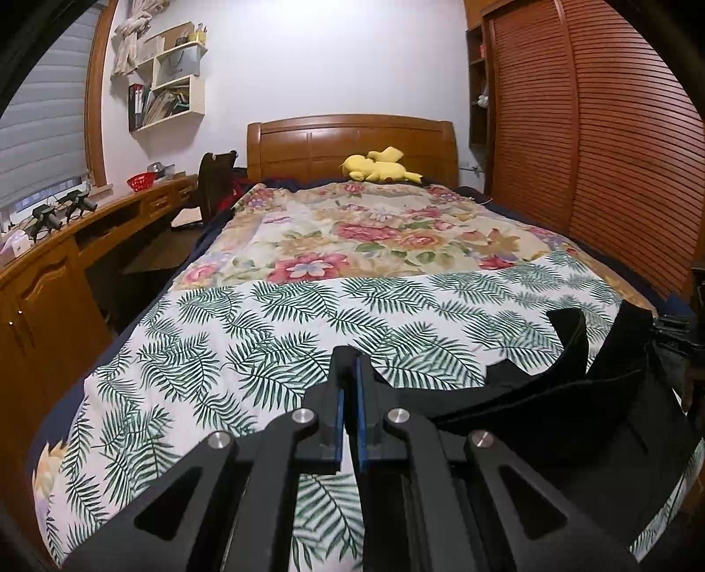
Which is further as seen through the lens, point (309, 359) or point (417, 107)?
point (417, 107)

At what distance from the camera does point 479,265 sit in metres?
0.71

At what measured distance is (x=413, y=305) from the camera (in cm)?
54.1

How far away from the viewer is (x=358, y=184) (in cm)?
149.3

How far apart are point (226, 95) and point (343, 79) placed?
2.771 feet

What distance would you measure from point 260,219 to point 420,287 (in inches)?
33.68

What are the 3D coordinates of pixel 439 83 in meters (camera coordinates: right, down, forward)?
(0.675, -1.580, 1.506)

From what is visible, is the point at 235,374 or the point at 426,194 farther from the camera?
the point at 426,194

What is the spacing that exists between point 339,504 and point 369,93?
83.03 inches

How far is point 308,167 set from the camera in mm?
1636

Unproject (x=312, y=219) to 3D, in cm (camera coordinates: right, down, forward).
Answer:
(-15.9, -31.0, 111.4)

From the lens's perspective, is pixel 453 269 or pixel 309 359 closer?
pixel 309 359

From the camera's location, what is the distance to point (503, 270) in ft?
2.16

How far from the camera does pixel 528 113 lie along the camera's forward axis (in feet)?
3.18

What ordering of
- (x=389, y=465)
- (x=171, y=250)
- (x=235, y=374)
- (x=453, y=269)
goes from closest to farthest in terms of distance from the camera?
1. (x=389, y=465)
2. (x=235, y=374)
3. (x=453, y=269)
4. (x=171, y=250)

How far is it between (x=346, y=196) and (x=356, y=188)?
0.10 meters

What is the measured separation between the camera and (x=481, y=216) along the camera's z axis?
1.07 metres

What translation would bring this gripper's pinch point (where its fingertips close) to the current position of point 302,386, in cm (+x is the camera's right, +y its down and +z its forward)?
(-6.6, 9.7, 22.9)

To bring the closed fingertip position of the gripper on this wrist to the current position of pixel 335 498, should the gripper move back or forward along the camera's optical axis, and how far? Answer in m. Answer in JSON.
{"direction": "forward", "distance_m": 0.084}

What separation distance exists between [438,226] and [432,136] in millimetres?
1120

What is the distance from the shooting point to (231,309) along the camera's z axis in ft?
1.72

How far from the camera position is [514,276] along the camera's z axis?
63.2cm

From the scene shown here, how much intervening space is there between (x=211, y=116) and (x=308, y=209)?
121.4 centimetres

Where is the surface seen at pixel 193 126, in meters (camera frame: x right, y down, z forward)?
(-1.153, -1.231, 1.464)

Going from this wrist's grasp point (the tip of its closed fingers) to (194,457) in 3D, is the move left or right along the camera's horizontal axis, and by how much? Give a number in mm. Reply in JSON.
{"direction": "left", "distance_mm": 45}

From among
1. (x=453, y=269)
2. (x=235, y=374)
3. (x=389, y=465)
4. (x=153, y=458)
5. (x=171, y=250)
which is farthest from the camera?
(x=171, y=250)

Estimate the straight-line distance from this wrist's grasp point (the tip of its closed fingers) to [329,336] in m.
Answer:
0.34
